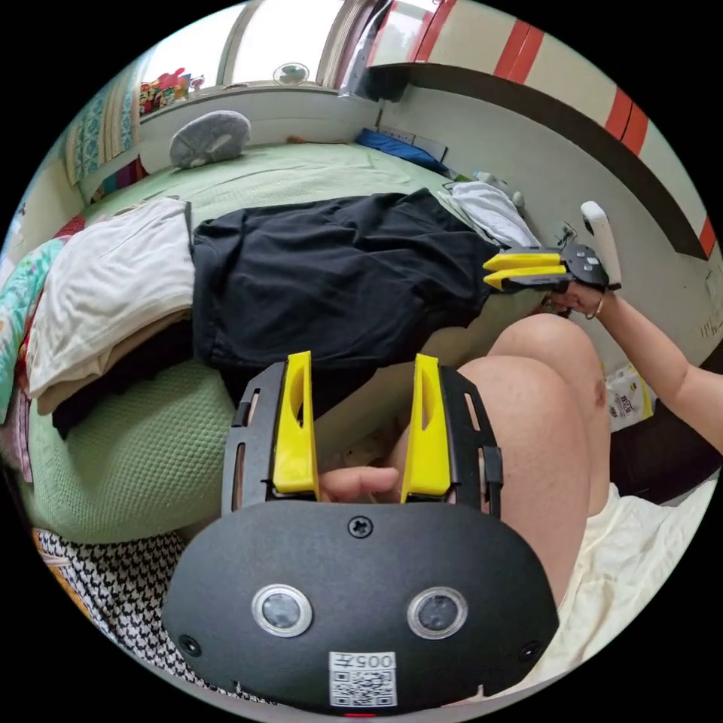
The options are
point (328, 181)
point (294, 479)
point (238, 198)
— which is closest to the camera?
point (294, 479)

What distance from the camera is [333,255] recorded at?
305mm

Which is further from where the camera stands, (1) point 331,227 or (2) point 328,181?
(2) point 328,181

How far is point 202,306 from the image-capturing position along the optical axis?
0.176 meters

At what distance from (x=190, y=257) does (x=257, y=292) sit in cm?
11.3

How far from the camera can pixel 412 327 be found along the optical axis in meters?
0.263

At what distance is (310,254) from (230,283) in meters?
0.129

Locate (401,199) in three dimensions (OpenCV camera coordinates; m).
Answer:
(0.096, -0.427, 0.439)

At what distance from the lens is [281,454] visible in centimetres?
7.0

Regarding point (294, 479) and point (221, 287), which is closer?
point (294, 479)

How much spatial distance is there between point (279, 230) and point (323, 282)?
0.172 metres

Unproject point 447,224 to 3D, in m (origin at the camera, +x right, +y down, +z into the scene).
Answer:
(0.208, -0.355, 0.437)

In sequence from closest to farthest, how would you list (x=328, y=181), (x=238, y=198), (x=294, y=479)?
(x=294, y=479) < (x=238, y=198) < (x=328, y=181)

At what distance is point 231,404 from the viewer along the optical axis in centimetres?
19.7

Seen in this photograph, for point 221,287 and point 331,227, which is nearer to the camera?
point 221,287

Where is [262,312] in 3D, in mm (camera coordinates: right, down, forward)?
(-118, -62, 223)

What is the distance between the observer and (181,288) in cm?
16.3

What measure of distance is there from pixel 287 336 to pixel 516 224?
0.707 metres

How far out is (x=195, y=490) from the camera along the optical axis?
0.163 metres

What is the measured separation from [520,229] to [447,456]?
0.721 m

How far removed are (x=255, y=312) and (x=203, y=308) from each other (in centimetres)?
6.0

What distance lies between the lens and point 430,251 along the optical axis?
1.069ft

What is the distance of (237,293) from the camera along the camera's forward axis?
0.222m
